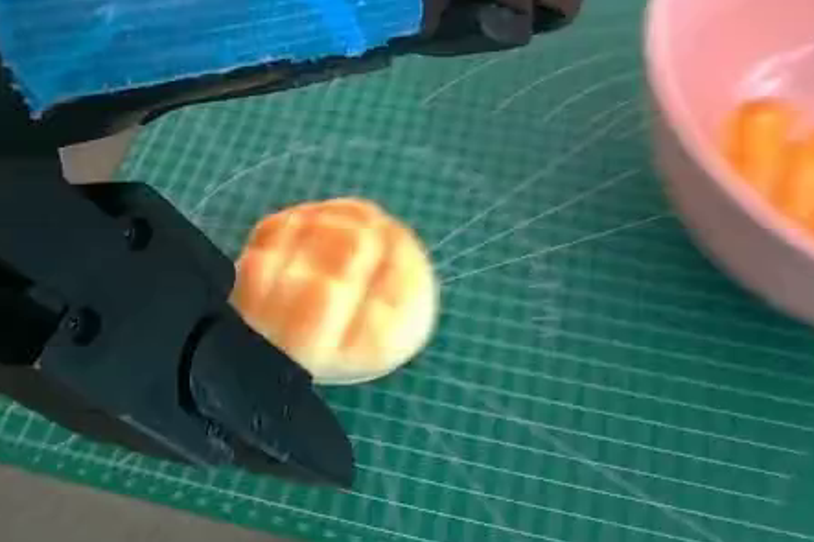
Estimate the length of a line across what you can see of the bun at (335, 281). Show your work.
Real span: about 7.8 cm
Opposite edges: (263, 220), (419, 353)
Span in pixels = sqrt((419 - 263)^2 + (353 - 220)^2) = 205 px
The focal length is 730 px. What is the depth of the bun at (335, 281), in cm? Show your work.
Distance from the camera = focal length * real span / span in pixels = 730 * 7.8 / 205 = 27.8 cm
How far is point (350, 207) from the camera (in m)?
0.284
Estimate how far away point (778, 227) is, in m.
0.213
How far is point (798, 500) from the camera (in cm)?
25.5
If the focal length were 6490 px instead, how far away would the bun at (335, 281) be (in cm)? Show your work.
Distance from the camera = focal length * real span / span in pixels = 6490 * 7.8 / 205 = 246.9 cm
